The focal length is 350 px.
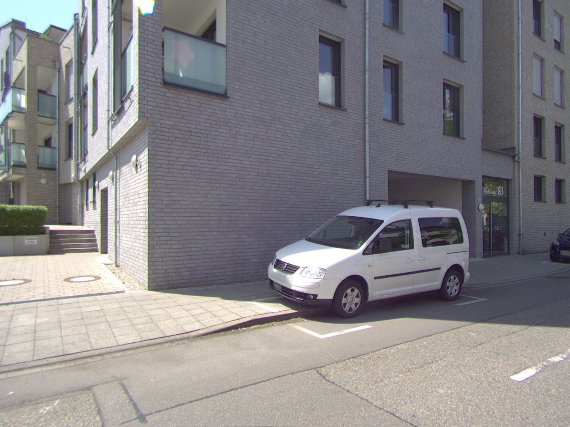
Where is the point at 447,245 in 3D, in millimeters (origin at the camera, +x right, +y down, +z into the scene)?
(3201, 612, 7117)

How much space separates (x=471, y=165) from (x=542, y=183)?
702cm

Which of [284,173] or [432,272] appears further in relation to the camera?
[284,173]

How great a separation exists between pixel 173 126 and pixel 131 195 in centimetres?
184

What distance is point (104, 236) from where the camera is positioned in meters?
12.3

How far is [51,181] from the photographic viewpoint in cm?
1839

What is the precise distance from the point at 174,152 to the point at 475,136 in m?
12.6

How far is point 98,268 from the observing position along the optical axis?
27.2 ft

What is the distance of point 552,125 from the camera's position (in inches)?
802

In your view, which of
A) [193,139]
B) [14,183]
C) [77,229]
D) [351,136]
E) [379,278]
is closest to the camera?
[379,278]

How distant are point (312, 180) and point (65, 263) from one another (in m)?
6.73

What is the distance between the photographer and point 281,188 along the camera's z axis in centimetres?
890

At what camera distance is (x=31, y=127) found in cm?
1774

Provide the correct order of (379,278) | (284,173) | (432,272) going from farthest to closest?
(284,173), (432,272), (379,278)

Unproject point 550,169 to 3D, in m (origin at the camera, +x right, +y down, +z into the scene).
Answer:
(13.98, -2.23, 19.31)

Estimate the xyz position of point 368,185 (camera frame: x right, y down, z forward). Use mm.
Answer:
(2524, -812, 10830)

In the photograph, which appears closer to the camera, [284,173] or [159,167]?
[159,167]

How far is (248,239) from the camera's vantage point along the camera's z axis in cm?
826

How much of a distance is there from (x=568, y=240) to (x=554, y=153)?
29.8 feet

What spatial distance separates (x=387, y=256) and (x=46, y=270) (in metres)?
7.53

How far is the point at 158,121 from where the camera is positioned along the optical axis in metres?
7.10

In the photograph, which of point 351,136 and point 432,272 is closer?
point 432,272

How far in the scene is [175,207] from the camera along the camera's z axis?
7224mm
